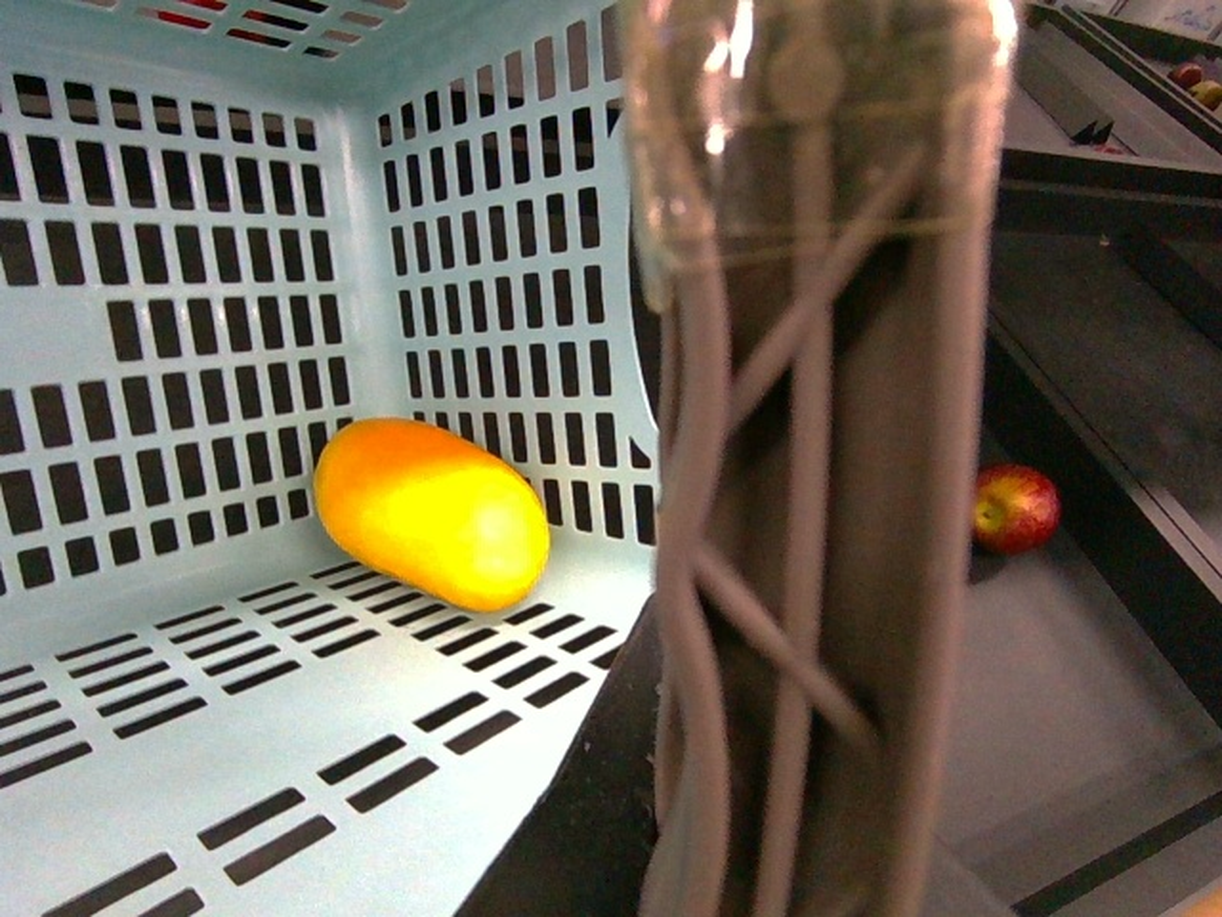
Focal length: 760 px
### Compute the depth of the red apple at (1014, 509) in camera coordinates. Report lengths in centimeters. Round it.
68

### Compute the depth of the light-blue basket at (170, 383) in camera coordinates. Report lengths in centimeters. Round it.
29

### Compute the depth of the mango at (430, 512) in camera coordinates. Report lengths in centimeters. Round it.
29

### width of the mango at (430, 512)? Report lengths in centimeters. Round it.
6

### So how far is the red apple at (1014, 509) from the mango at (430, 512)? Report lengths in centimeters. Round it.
58

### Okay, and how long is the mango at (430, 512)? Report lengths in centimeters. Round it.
10

